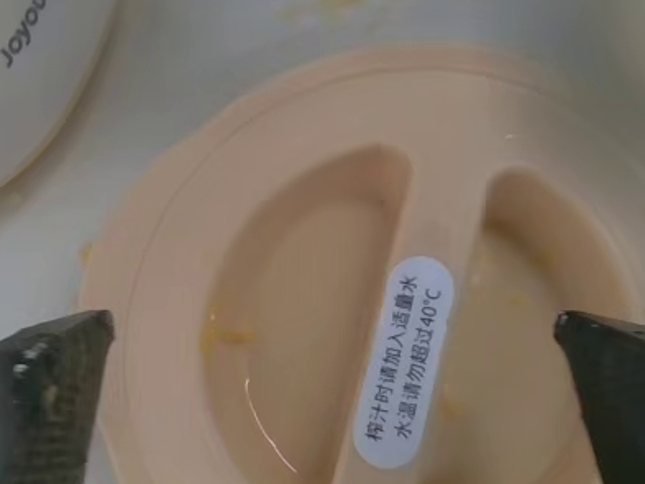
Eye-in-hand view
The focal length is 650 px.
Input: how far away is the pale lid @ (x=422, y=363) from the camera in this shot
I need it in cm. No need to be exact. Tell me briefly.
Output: Somewhere near 12 cm.
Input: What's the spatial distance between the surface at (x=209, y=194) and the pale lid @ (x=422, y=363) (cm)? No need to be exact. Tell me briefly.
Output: Looks like 6 cm.
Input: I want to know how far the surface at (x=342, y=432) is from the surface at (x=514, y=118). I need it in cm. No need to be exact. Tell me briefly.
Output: Approximately 7 cm.
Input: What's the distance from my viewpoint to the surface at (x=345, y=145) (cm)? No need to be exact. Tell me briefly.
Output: It's about 14 cm away.
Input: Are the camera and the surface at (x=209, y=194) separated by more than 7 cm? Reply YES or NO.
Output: YES.
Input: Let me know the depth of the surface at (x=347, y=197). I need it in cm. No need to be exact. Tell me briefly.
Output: 14 cm.
